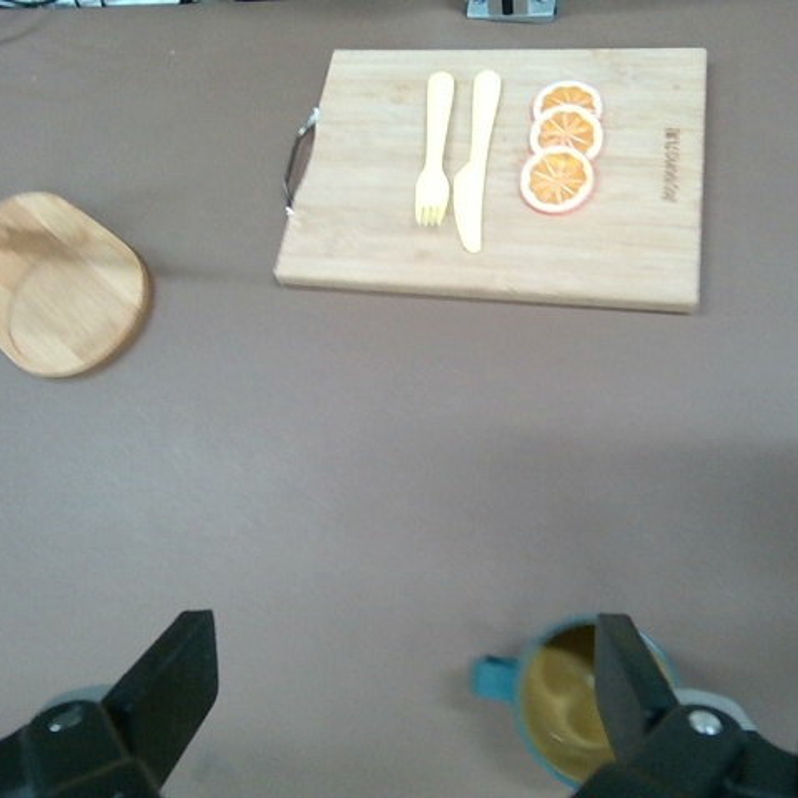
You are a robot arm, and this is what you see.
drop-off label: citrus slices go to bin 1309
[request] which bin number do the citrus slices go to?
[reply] bin 1309
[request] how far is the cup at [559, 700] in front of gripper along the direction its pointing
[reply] Something like 19.1 centimetres.
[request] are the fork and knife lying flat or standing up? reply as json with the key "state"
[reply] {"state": "lying flat"}
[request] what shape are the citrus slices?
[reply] they're round, like flat discs.
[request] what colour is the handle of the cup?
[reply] blue
